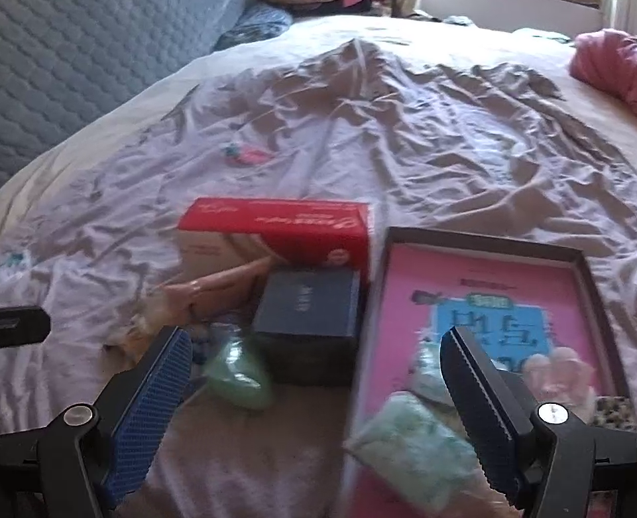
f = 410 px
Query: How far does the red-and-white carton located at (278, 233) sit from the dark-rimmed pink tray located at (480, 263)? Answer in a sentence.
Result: The vector from the dark-rimmed pink tray located at (480, 263) to the red-and-white carton located at (278, 233) has a length of 21.6 cm.
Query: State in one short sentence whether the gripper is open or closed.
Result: The gripper is open.
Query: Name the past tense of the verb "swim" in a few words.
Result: Swam
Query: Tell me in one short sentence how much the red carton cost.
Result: The photo doesn't show what the red carton cost, so I can't tell.
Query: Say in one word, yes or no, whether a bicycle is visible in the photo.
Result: No
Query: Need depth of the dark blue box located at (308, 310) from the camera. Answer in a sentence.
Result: Seen from the camera, the dark blue box located at (308, 310) lies at a depth of 31.0 cm.
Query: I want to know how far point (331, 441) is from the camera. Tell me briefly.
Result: The depth of point (331, 441) is 28.2 cm.
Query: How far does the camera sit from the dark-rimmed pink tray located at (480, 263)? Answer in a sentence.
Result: The z-distance from the camera to the dark-rimmed pink tray located at (480, 263) is 41.1 cm.
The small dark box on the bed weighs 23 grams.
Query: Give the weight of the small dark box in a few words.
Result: 23 grams
